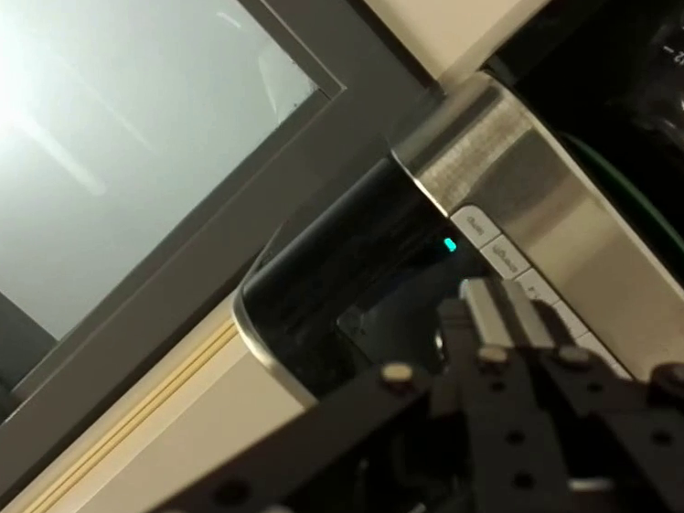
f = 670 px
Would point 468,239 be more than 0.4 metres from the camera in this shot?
no

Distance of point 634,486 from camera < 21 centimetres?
yes

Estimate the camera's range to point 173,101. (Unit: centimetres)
67.0

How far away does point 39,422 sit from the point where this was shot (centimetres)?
67.9

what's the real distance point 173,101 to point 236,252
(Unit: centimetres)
16.3

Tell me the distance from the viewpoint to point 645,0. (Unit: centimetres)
26.8

